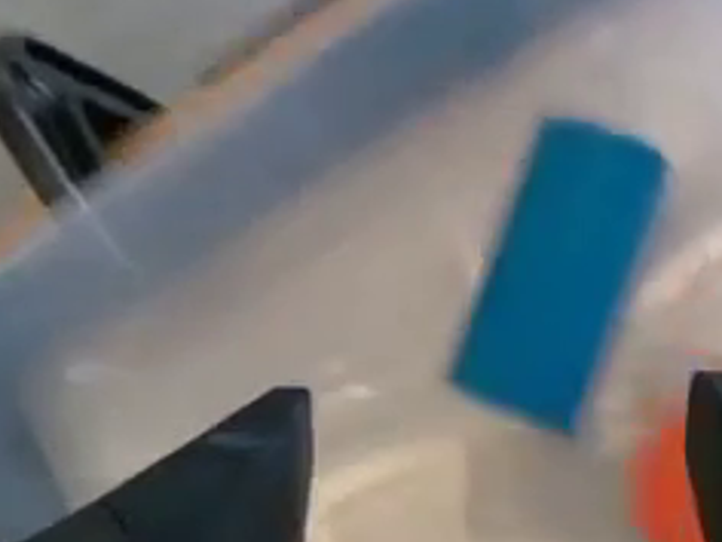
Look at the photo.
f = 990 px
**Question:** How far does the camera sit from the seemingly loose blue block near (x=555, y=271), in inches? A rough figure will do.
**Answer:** 8

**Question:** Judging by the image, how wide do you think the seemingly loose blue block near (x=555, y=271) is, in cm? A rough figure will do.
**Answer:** 3

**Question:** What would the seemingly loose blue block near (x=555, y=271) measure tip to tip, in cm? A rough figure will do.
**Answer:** 6

